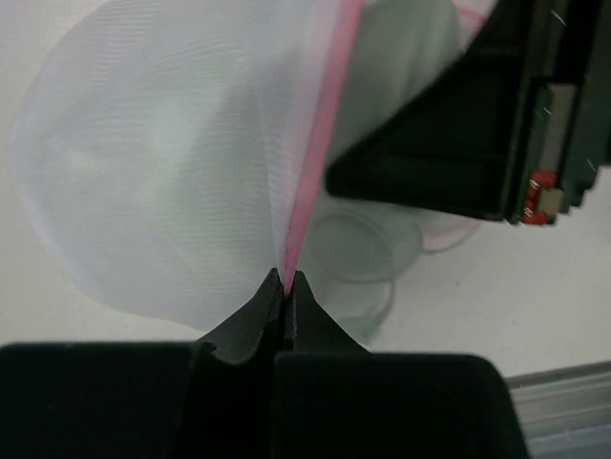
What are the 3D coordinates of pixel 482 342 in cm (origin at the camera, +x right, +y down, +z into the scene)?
(16.1, 10.0, 33.5)

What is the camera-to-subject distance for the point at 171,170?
0.833 feet

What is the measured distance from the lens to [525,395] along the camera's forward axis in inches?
14.17

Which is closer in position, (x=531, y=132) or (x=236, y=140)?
(x=531, y=132)

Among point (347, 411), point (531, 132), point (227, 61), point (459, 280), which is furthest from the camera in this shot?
point (459, 280)

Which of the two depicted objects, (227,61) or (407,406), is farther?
(227,61)

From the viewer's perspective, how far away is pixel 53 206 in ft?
0.84

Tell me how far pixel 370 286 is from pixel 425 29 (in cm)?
18.6

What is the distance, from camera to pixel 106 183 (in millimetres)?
252

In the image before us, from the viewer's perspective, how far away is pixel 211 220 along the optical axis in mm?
267

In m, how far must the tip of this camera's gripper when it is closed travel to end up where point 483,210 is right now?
0.08

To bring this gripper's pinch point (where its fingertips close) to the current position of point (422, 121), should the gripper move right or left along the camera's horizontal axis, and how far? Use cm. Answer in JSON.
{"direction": "right", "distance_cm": 5.5}

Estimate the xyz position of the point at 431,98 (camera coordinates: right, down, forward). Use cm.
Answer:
(5.3, -5.5, 15.3)

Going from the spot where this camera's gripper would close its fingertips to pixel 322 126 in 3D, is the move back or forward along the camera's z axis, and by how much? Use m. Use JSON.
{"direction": "forward", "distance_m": 0.092}

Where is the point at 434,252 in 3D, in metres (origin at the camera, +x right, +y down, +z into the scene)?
(0.105, 0.017, 0.300)

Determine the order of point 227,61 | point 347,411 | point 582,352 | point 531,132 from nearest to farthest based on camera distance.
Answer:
point 347,411
point 531,132
point 227,61
point 582,352

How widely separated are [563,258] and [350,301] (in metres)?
0.19

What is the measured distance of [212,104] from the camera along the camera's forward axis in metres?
0.24

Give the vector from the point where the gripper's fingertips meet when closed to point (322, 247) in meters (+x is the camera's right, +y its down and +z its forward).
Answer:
(0.019, -0.006, 0.130)

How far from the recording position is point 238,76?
9.17 inches

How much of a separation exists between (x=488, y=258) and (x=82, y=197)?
313 mm

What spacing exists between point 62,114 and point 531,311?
15.59 inches

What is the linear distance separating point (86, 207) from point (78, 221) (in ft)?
0.04

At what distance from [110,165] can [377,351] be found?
0.25 metres

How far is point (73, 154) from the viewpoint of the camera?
24.4 cm

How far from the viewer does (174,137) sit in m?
0.25
